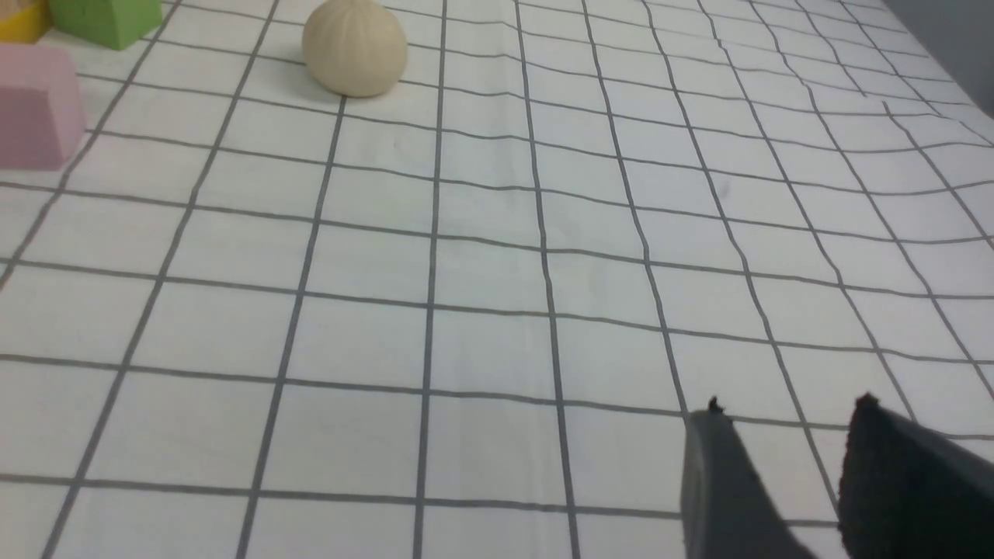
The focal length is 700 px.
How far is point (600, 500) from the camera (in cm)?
22.8
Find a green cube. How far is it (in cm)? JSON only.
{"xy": [102, 28], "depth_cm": 34.0}
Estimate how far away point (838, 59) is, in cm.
50.7
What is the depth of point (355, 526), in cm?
20.8
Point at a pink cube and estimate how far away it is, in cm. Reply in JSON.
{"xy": [43, 123], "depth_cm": 26.7}
